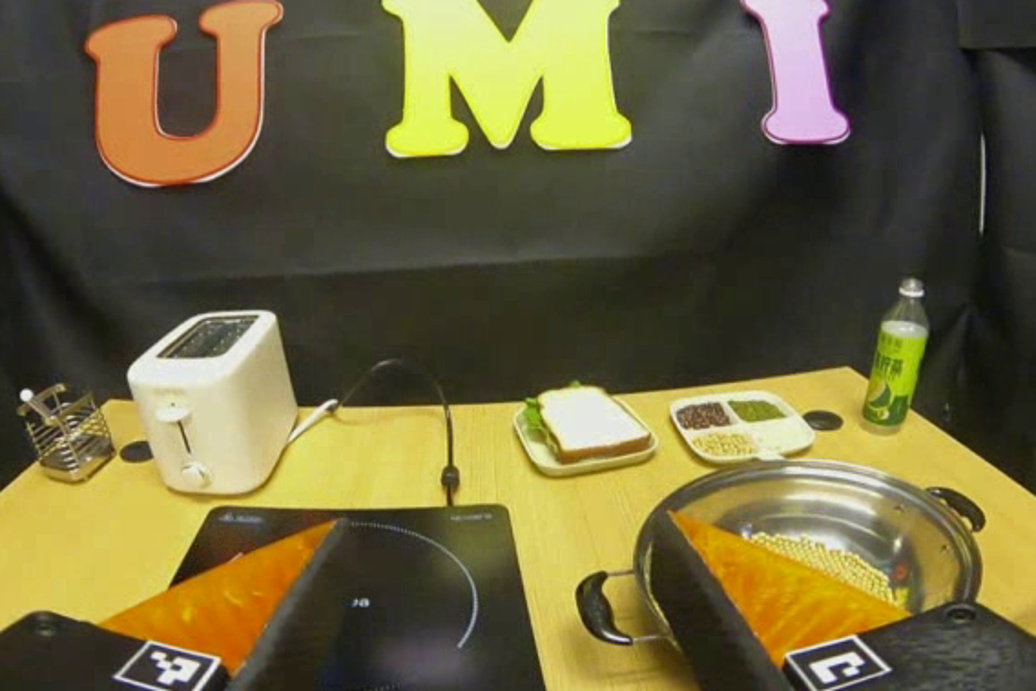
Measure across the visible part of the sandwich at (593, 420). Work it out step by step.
Actual size ≈ 10.7 cm
Opposite edges: (534, 430), (631, 414)
Size in the image = √((631 − 534)² + (430 − 414)²) = 98 px
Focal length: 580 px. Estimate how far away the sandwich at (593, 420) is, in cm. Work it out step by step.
Depth = focal length × actual size ÷ size in the image = 580 × 10.7 ÷ 98 = 63.3 cm
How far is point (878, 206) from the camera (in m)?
0.806
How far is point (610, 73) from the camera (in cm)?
74.9
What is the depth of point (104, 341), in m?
0.707
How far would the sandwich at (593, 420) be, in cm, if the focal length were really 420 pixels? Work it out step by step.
Depth = focal length × actual size ÷ size in the image = 420 × 10.7 ÷ 98 = 45.9 cm
